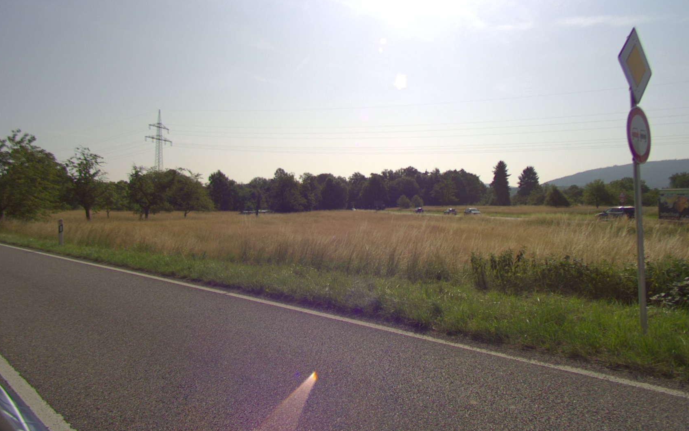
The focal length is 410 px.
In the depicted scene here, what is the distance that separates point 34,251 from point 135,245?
304 cm

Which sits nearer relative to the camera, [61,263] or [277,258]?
[277,258]

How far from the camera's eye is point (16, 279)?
8.09m

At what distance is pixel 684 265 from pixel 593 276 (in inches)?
47.6

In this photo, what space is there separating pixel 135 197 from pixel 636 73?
56137 mm

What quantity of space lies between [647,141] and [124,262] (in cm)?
1030

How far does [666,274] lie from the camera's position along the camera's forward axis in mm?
5999

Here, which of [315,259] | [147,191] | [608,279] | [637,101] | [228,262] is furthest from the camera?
[147,191]

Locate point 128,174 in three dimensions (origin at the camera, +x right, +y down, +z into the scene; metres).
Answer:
(-25.88, -4.72, 48.14)

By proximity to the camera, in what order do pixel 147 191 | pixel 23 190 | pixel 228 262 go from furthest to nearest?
pixel 147 191
pixel 23 190
pixel 228 262

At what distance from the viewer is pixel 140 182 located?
166 ft

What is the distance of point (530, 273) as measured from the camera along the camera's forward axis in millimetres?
7108

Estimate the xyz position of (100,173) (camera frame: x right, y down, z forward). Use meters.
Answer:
(-26.54, -4.43, 43.66)

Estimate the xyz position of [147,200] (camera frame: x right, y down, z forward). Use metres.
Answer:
(-25.46, -1.84, 52.20)

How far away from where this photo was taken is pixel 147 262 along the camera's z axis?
9.44 metres

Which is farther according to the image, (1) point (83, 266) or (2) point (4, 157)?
(2) point (4, 157)

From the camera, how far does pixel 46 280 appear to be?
7.82 m

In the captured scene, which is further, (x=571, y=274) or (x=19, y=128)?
(x=19, y=128)

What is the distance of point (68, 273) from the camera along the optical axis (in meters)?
8.76

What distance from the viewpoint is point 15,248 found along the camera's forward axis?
540 inches

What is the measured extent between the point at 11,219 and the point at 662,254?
33.9m

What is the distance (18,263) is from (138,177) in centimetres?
4305

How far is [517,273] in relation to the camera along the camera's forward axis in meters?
6.99
